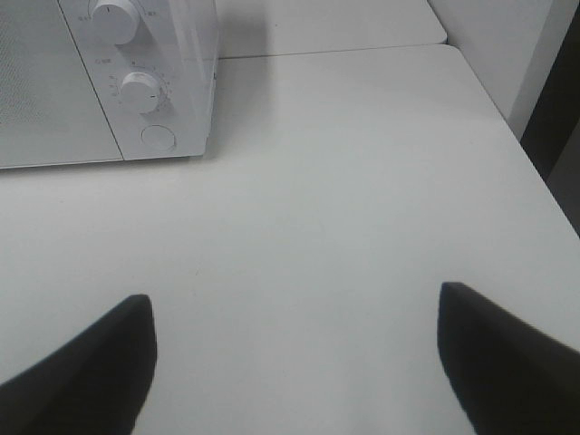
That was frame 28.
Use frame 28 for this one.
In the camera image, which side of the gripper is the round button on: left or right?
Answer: left
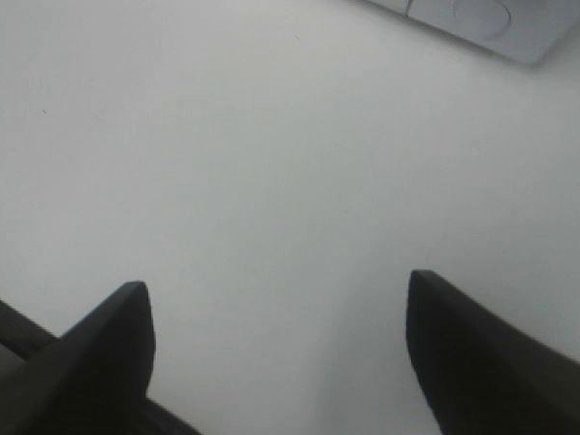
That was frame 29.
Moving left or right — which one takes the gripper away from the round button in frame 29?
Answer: left
